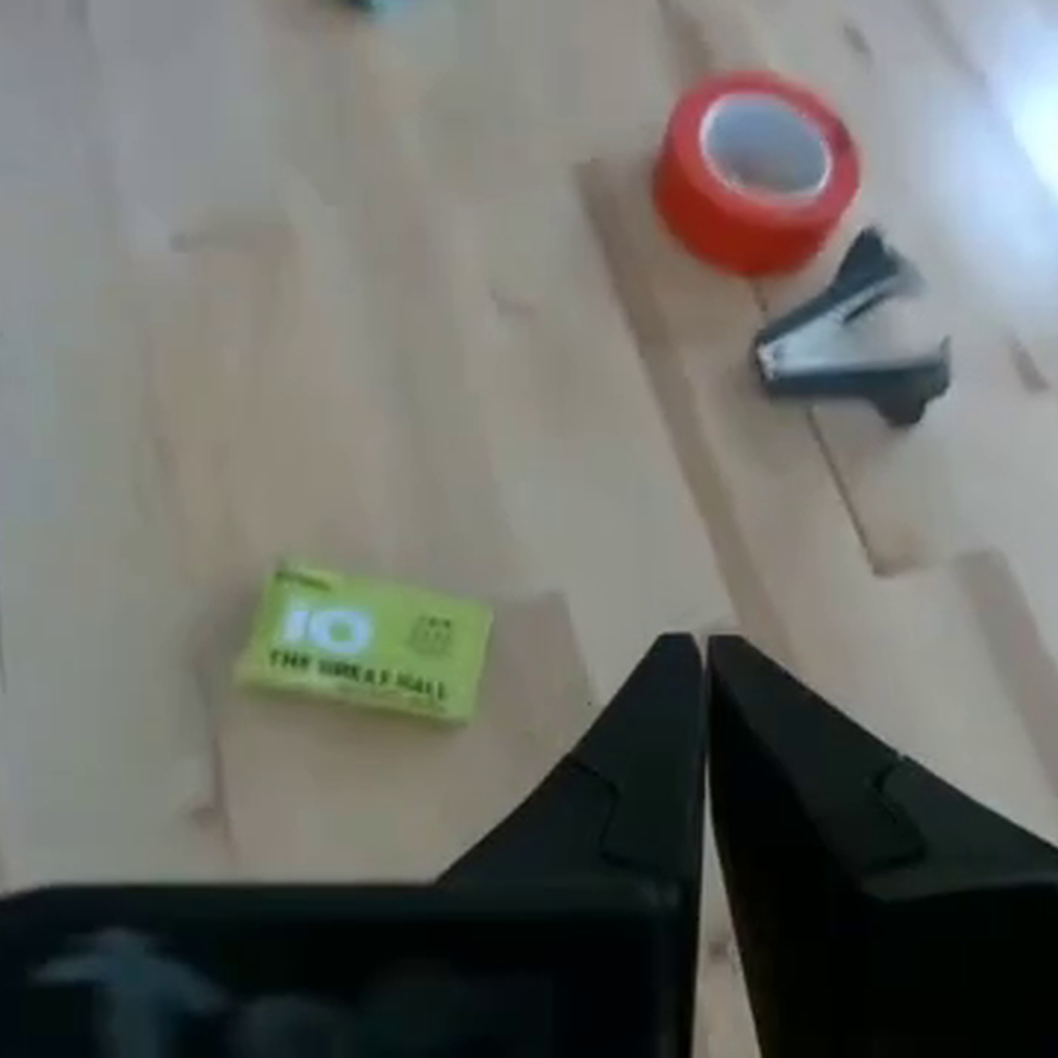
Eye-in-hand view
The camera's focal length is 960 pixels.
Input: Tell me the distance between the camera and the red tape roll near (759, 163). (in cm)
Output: 29.6 centimeters
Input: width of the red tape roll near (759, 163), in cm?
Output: 5.7 centimeters
